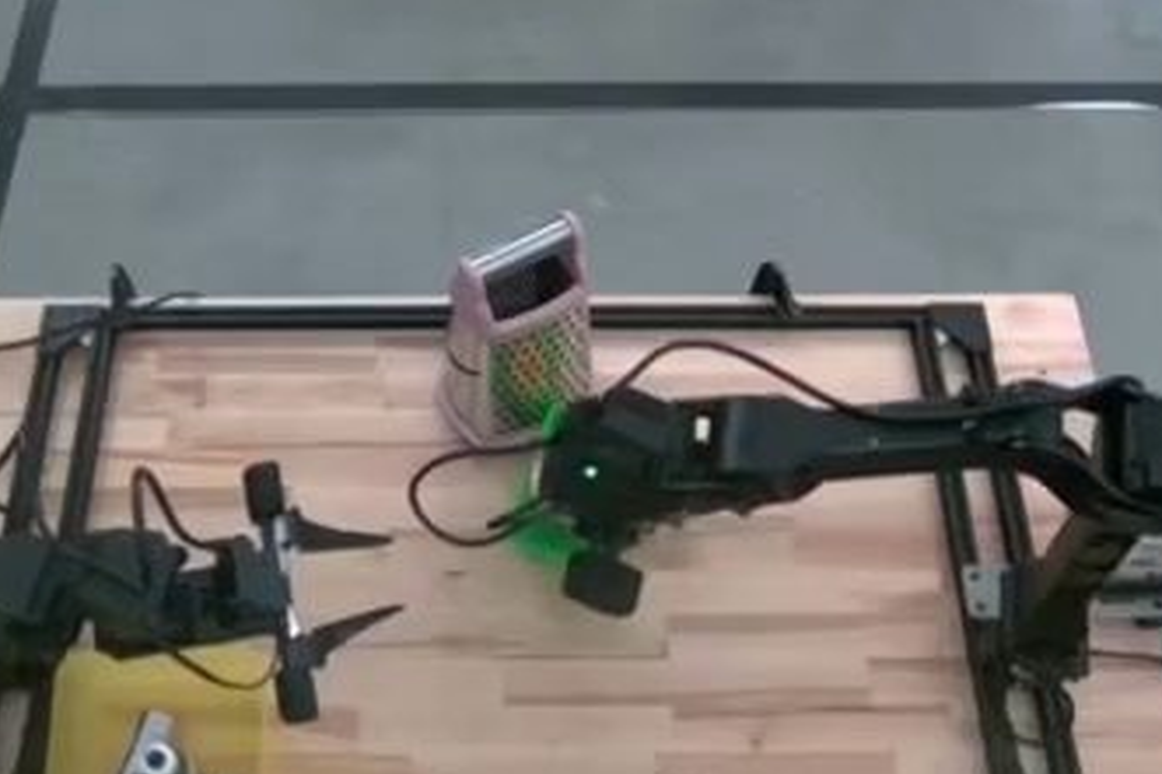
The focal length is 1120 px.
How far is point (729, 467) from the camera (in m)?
0.76
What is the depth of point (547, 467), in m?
0.88
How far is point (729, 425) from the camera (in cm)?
77.3
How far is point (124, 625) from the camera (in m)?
0.72
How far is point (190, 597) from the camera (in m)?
0.78
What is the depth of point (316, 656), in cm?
78.4
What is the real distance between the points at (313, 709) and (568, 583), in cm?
23.6
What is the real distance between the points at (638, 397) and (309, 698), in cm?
37.4
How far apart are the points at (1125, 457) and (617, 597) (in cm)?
37.6
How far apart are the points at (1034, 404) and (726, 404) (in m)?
0.20
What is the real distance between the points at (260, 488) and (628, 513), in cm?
28.6
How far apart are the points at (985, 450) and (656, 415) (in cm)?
31.1
